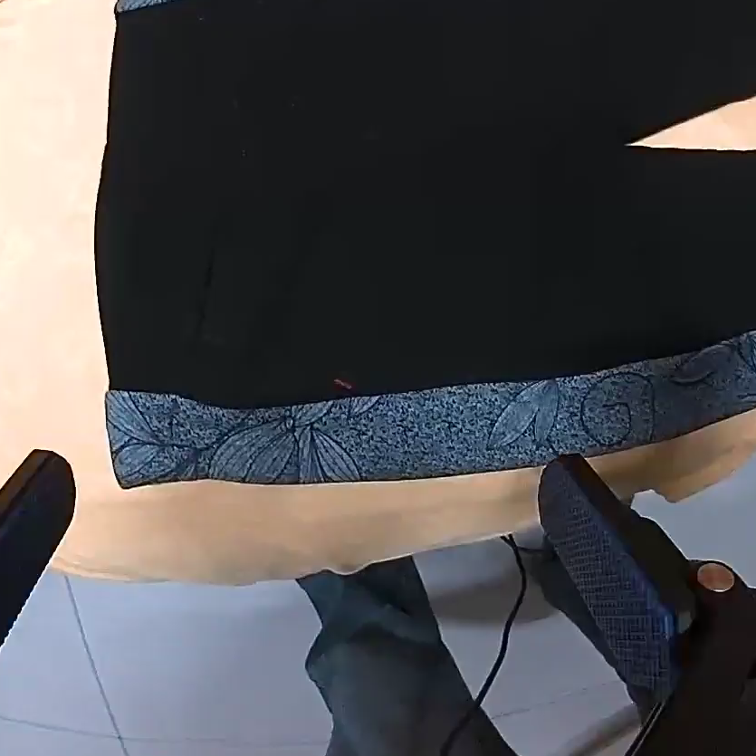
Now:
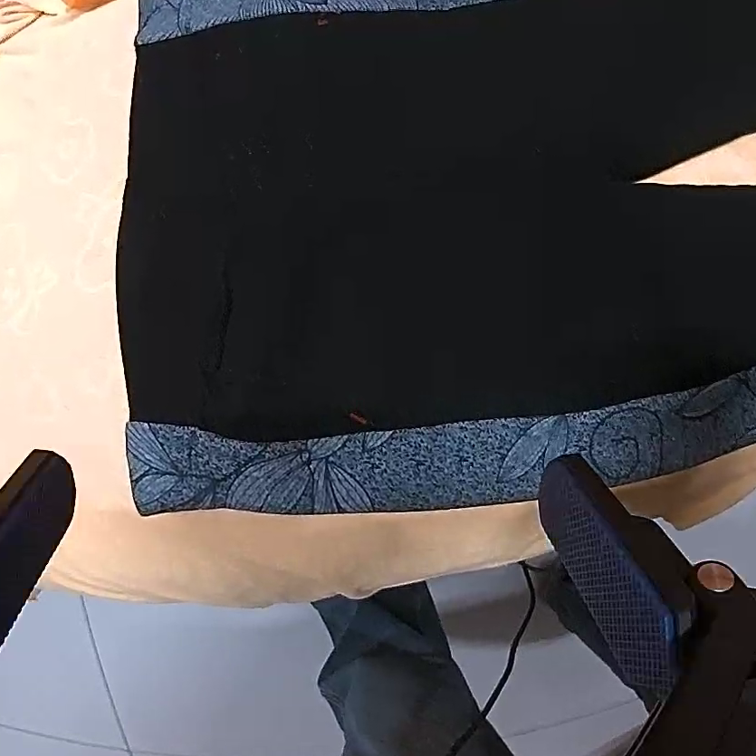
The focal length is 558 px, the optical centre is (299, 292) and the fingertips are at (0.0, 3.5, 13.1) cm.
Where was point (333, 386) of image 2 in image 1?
[315, 355]
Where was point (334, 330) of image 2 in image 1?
[318, 294]
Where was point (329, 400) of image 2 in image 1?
[312, 370]
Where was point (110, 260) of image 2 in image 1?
[88, 228]
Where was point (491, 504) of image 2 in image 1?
[480, 472]
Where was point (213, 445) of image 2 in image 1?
[195, 414]
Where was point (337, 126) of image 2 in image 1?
[319, 90]
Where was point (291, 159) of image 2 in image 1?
[273, 123]
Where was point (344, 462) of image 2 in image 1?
[330, 429]
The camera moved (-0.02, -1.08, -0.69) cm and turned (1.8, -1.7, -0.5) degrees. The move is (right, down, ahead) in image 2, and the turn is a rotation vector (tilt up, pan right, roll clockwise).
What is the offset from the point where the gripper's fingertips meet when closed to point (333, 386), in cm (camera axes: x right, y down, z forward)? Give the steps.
In image 1: (315, 355)
Lens distortion: too large to triangulate
Depth ≈ 30.0 cm
Right of the camera = (x − centre x) × depth / focal length = (333 − 299) × 30.0 / 558 = 1.8 cm
Down from the camera = (y − centre y) × depth / focal length = (386 − 292) × 30.0 / 558 = 5.1 cm
From the fingertips = (right, down, depth) − fingertips = (1.8, 5.1, 30.0) − (0.0, 3.5, 13.1) = (1.8, 1.6, 16.9) cm
If I closed now, would that point be between the fingertips? no
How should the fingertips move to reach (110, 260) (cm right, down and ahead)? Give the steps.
In image 1: (88, 228)
Lens distortion: too large to triangulate
Depth ≈ 35.1 cm
Right of the camera ≈ -12.4 cm
Down from the camera ≈ -2.1 cm
From the fingertips = (right, down, depth) − fingertips = (-12.4, -2.1, 35.1) − (0.0, 3.5, 13.1) = (-12.4, -5.6, 22.0) cm
If I closed now, would that point be between the fingertips? no
